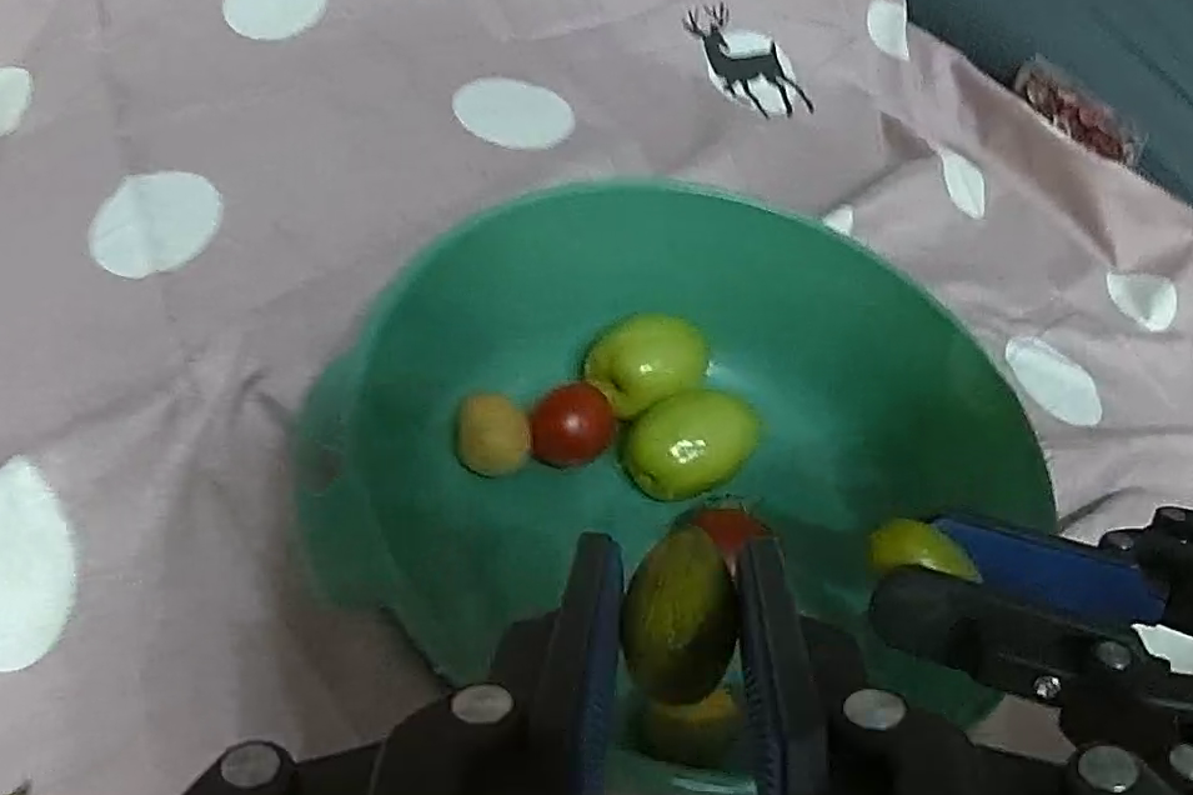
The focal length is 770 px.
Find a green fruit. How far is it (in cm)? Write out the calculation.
Location: (696, 439)
Edges: (638, 485), (743, 402)
Size in the image = sqrt((743 - 638)^2 + (485 - 402)^2) = 134 px
Actual size: about 4.6 cm
Depth = focal length * actual size / size in the image = 770 * 4.6 / 134 = 26.4 cm
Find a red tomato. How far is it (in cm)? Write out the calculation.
Location: (571, 423)
Edges: (531, 438), (613, 411)
Size in the image = sqrt((613 - 531)^2 + (438 - 411)^2) = 86 px
Actual size: about 2.9 cm
Depth = focal length * actual size / size in the image = 770 * 2.9 / 86 = 26.0 cm
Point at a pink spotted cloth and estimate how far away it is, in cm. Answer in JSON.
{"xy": [106, 84], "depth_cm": 31.4}
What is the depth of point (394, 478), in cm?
20.8
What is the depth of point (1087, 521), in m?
0.314
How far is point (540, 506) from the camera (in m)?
0.253
